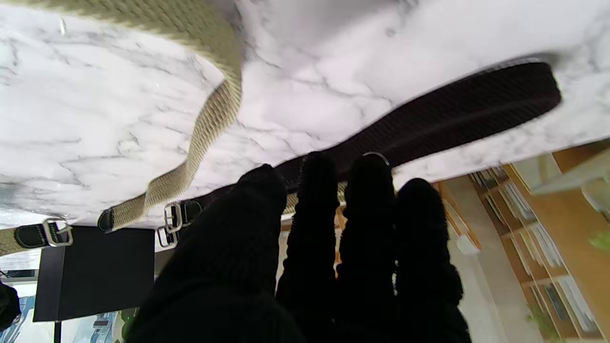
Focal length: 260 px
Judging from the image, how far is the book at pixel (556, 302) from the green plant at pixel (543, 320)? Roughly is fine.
5 cm.
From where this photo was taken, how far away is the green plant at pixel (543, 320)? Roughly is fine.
55 cm.
